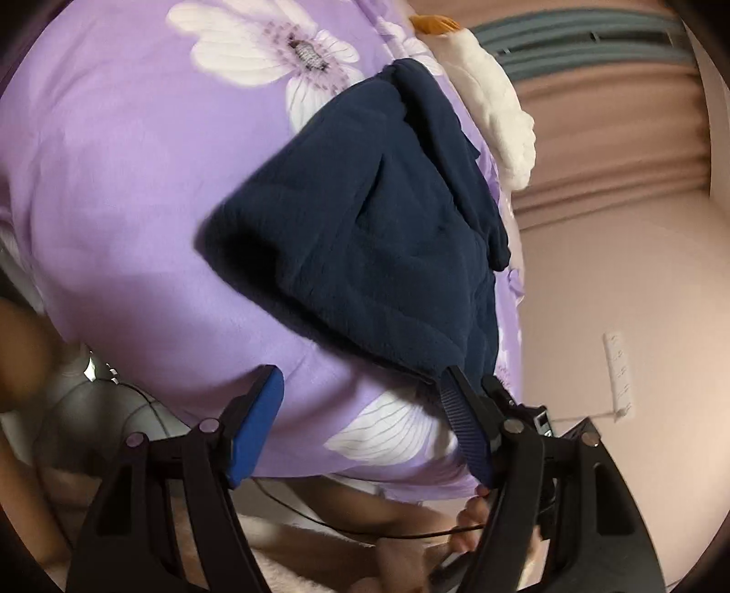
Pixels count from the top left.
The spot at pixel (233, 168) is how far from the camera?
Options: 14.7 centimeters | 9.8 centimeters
9.8 centimeters
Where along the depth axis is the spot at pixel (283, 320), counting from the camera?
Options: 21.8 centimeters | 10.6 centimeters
10.6 centimeters
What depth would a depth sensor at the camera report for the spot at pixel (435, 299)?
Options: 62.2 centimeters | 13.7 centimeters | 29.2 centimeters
13.7 centimeters
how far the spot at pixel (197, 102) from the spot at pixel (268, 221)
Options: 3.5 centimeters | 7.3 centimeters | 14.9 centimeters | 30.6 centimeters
7.3 centimeters
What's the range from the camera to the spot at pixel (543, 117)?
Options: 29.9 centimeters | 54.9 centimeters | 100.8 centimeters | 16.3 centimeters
100.8 centimeters
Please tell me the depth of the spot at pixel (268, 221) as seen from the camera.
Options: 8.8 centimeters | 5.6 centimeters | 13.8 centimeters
8.8 centimeters
